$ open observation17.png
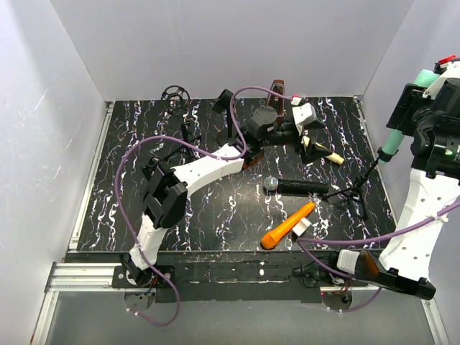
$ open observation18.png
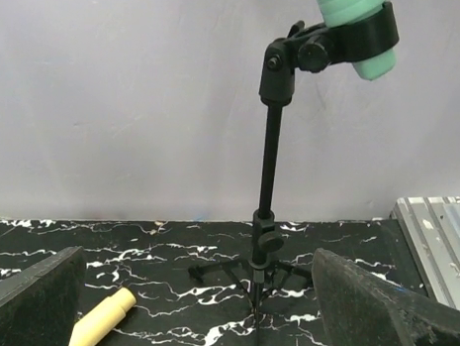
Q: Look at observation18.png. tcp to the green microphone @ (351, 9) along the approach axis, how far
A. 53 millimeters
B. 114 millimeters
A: B.
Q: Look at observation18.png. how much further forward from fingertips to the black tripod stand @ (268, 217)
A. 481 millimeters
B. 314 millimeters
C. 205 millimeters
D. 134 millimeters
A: D.
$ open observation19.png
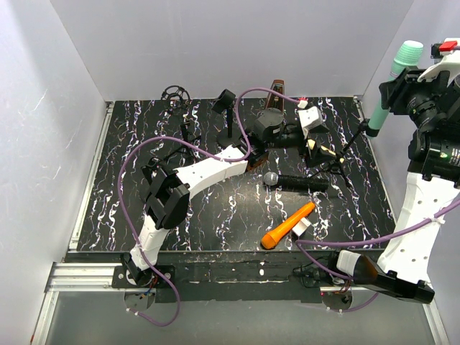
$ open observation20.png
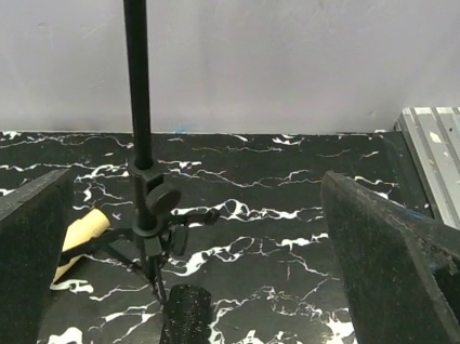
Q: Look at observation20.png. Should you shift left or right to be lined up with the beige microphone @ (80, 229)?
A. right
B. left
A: B.
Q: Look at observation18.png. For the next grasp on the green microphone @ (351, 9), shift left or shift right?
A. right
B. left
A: A.
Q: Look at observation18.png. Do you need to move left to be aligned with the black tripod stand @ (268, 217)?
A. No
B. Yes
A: A.
